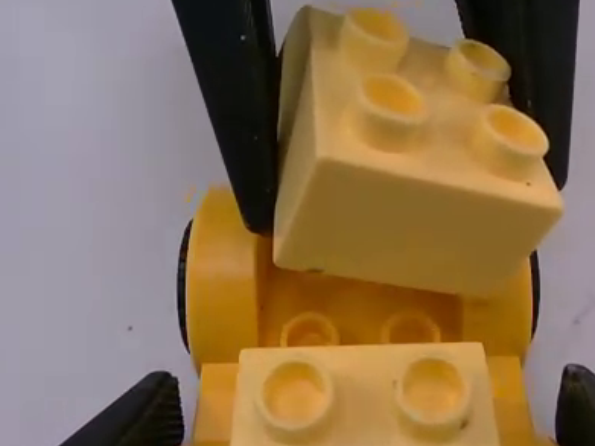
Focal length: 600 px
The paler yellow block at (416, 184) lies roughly 4 cm from the fingertips.
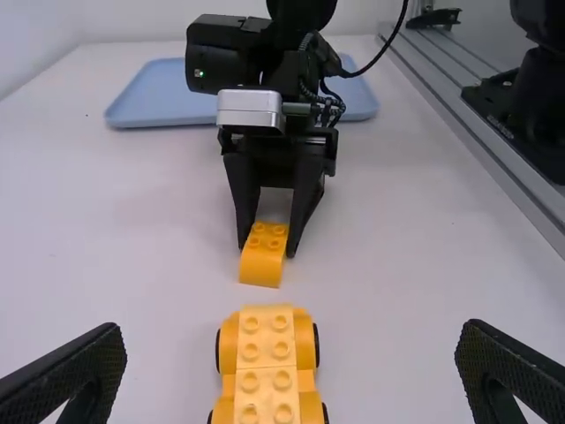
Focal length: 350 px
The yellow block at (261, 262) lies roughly 16 cm from the fingertips.
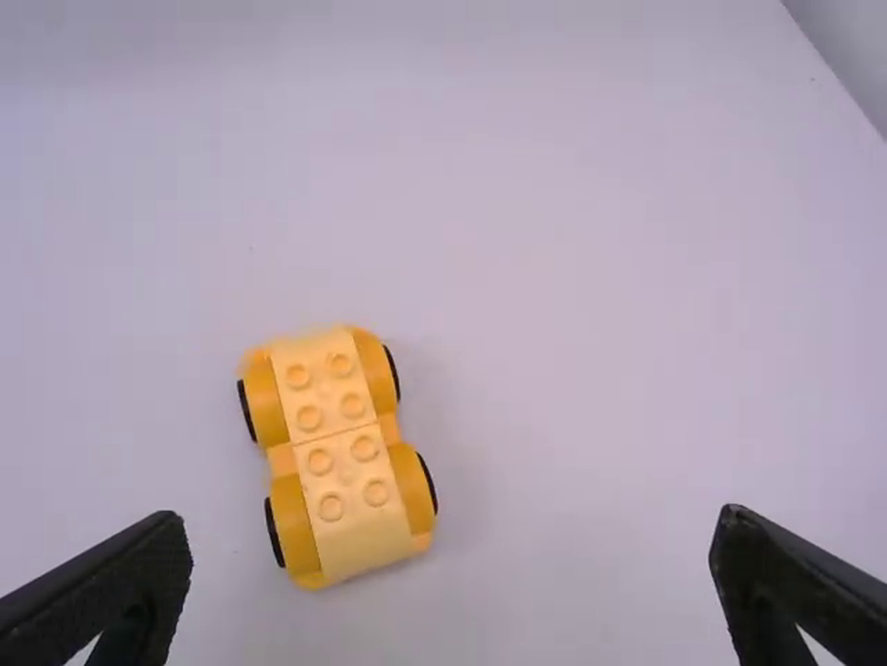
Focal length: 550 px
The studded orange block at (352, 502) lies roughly 10 cm from the fingertips.
